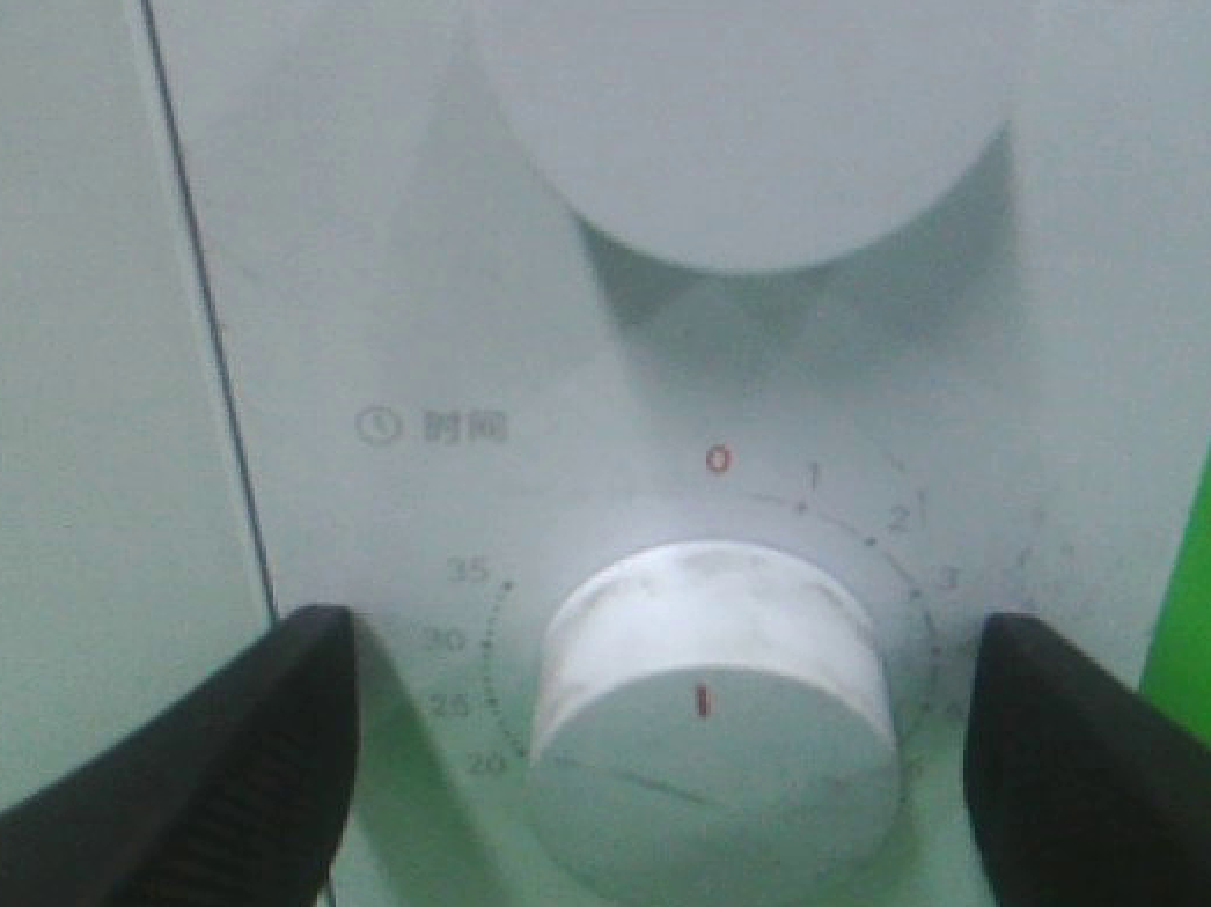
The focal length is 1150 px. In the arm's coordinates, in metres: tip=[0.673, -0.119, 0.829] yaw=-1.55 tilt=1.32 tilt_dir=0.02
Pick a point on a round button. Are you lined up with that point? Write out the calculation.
Round button: pixel (749, 70)
Spot straight below the gripper: (671, 692)
Error right in the picture ~ 0.004 m
Error up in the picture ~ -0.006 m (measured in the arm's xy plane; from this camera angle, the point appears above the landing spot)
Picture right, in the arm's axes = (cos(yaw), sin(yaw)) = (cos(-1.55), sin(-1.55)) = (0.021, -1.000)
Picture up, in the arm's axes = (-sin(yaw), cos(yaw)) = (1.000, 0.021)
Move = error right * picture right + error up * picture up = 0.004 * (0.021, -1.000) + (-0.006) * (1.000, 0.021) = (-0.006, -0.004) m
New position = tip + move = (0.673, -0.119) + (-0.006, -0.004) = (0.667, -0.123) m
Length of the move = sqrt((-0.006)**2 + (-0.004)**2) = 0.007 m
Lined up (within 0.02 m)? 0.007 < 0.02, so yes
